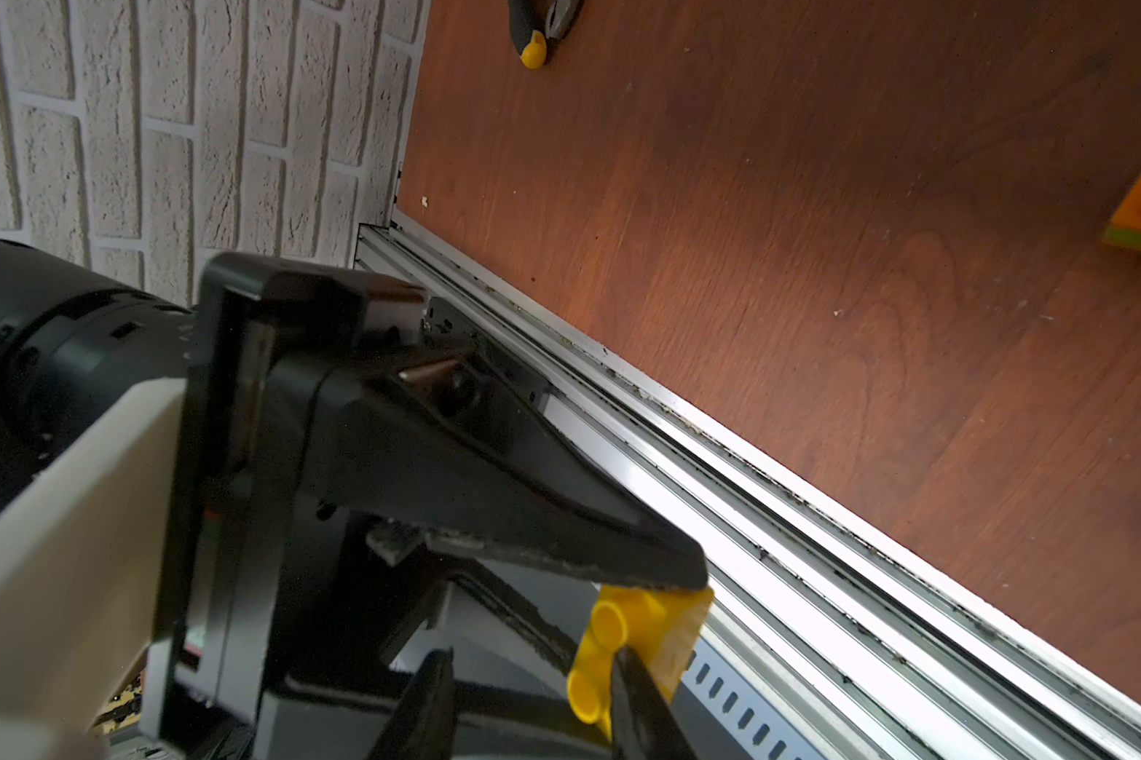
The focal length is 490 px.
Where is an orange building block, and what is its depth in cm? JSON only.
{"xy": [644, 619], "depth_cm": 9.8}
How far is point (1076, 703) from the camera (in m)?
0.215
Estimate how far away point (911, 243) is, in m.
0.244
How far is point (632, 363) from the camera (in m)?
0.366
